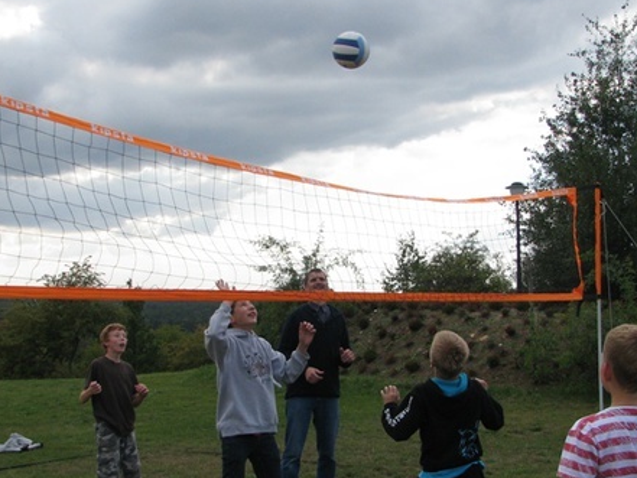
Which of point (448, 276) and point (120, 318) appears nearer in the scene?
point (448, 276)

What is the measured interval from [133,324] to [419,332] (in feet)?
74.8

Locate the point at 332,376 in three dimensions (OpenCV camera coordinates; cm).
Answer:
(11, 102, 630)

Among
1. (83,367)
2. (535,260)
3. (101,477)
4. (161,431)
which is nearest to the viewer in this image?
(101,477)

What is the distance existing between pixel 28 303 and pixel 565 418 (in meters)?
36.9

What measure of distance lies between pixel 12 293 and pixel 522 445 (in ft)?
22.4

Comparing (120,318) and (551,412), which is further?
(120,318)

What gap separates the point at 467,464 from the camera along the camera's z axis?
13.2 ft

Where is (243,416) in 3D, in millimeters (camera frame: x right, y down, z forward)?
(-428, 1016, 4789)

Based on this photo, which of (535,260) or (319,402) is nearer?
(319,402)

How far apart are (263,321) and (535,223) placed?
547 centimetres

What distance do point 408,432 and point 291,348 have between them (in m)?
2.24

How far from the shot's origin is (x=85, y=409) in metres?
13.2

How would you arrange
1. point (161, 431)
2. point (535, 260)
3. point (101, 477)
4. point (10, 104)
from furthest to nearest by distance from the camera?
point (535, 260)
point (161, 431)
point (101, 477)
point (10, 104)

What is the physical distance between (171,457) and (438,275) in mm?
9909

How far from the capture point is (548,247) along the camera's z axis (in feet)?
53.7

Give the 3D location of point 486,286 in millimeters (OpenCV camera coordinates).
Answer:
(3560, 1029, 18362)

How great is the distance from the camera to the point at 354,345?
17.5 m

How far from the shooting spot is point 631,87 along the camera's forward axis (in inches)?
657

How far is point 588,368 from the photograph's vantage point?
530 inches

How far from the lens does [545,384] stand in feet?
45.7

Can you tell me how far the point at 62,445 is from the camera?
386 inches

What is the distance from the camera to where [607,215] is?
15.8m
